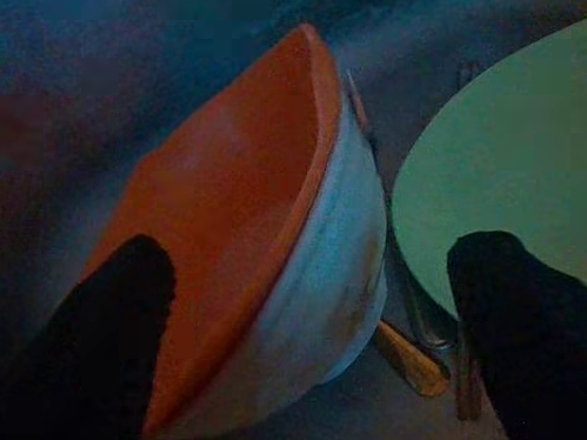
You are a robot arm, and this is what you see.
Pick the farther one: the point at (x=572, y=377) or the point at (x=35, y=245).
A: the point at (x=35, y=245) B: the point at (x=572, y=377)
A
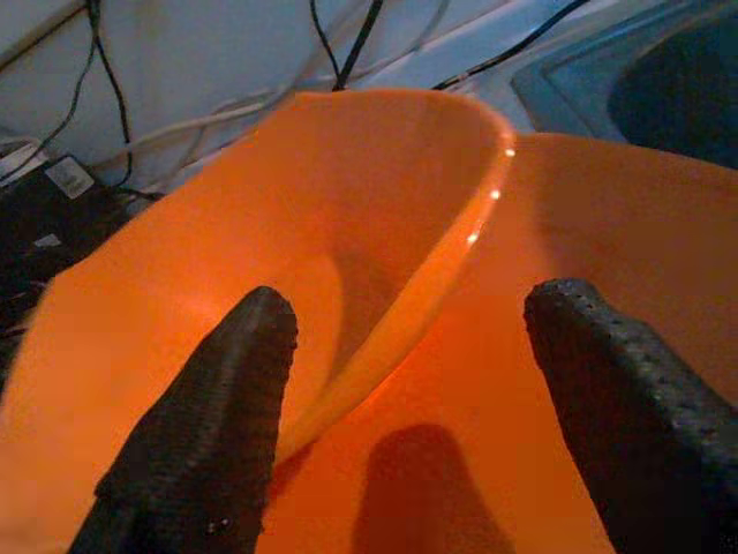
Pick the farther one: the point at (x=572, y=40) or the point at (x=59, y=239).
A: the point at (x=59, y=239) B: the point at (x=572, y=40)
A
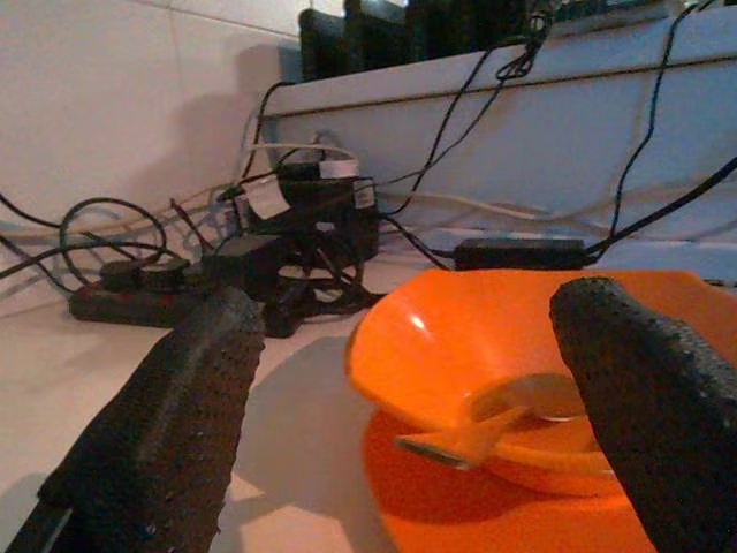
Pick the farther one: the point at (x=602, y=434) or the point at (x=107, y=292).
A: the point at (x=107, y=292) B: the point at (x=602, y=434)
A
